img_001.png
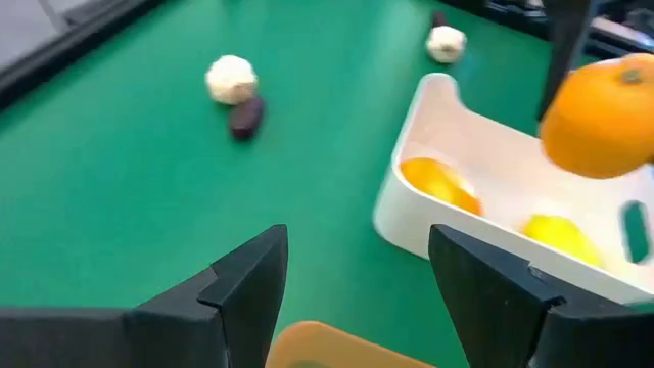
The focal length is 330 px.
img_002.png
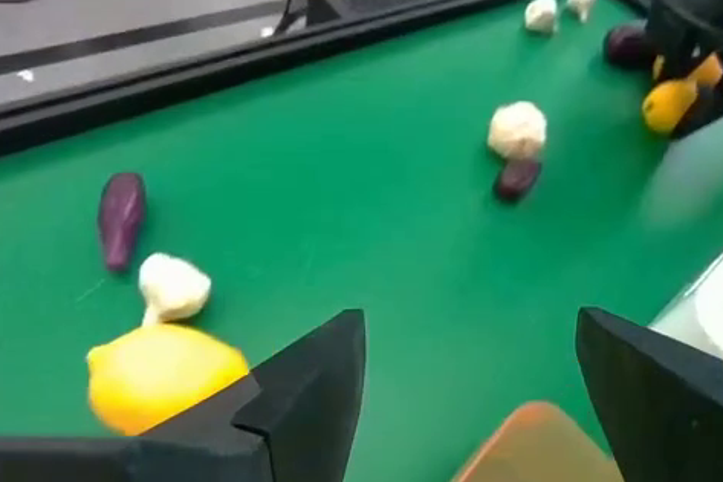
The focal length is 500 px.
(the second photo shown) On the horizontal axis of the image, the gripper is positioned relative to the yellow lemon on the right.
